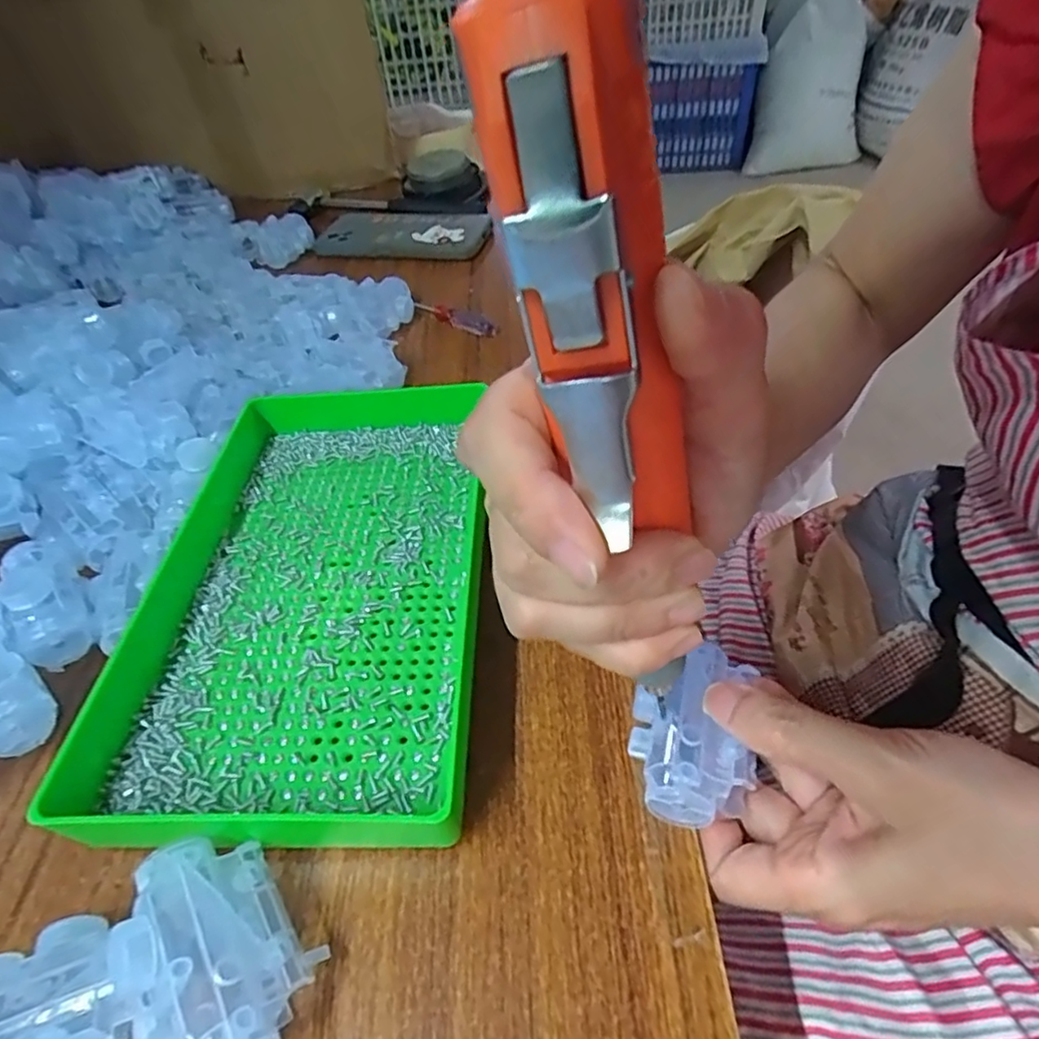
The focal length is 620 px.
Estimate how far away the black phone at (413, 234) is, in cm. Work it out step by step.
Opposite edges: (318, 236), (488, 238)
True span across the line of sight: about 16.5 cm
Apparent span = sqrt((488 - 318)^2 + (238 - 236)^2) = 170 px
Depth = focal length * true span / apparent span = 620 * 16.5 / 170 = 60.2 cm
